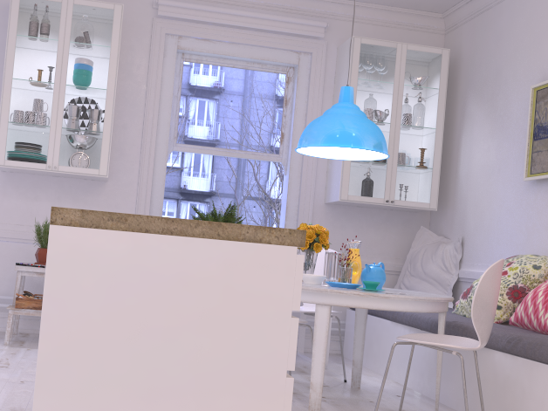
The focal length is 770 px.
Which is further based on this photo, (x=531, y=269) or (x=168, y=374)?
(x=531, y=269)

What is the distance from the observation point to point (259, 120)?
655 centimetres

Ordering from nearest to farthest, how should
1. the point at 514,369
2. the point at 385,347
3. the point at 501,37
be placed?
1. the point at 514,369
2. the point at 385,347
3. the point at 501,37

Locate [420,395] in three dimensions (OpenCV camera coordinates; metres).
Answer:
(0.88, 1.15, 4.70)

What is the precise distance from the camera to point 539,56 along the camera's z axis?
17.4 ft

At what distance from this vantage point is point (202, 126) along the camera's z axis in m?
6.44

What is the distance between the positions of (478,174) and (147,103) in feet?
8.62

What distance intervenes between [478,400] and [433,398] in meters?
0.54

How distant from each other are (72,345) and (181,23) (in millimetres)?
4762

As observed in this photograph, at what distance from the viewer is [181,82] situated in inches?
253

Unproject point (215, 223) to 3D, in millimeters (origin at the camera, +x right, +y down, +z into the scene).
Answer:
(-149, 47, 1973)

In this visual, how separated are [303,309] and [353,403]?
3.24 feet

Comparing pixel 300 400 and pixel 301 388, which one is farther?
pixel 301 388

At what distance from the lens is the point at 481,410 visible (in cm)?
406

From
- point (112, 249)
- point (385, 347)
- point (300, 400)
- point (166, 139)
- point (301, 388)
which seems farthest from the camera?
point (166, 139)

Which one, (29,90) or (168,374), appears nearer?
(168,374)

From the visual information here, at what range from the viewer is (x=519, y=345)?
3.75 meters

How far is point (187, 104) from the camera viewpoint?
6.42 meters

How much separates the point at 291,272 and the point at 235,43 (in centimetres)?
467

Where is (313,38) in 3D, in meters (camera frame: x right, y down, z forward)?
(0.33, -1.39, 6.53)

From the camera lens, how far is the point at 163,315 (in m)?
1.93

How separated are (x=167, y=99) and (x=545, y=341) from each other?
3707 mm

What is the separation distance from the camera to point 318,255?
203 inches
